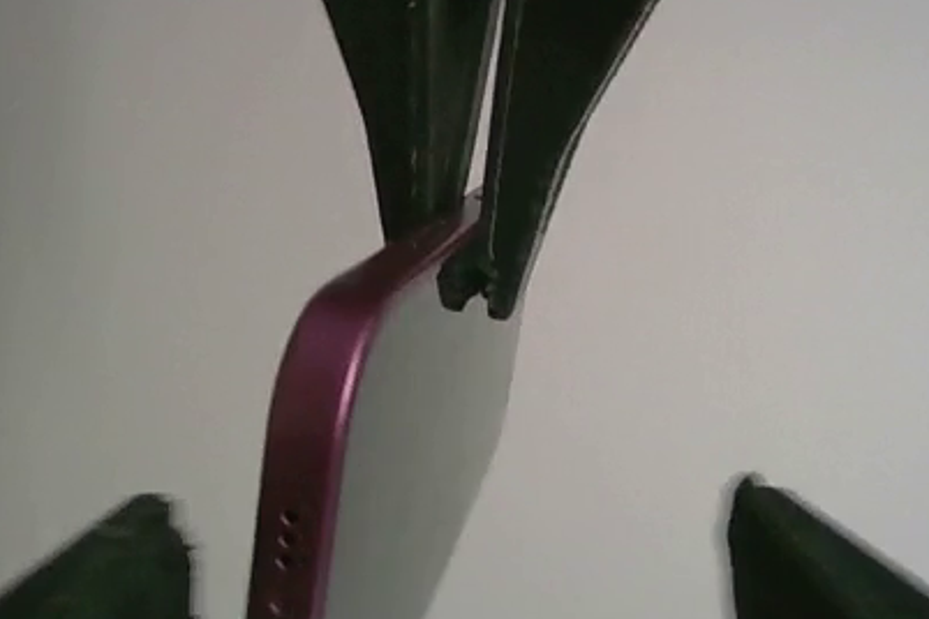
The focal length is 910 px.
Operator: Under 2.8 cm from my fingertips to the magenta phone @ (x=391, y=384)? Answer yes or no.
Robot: yes
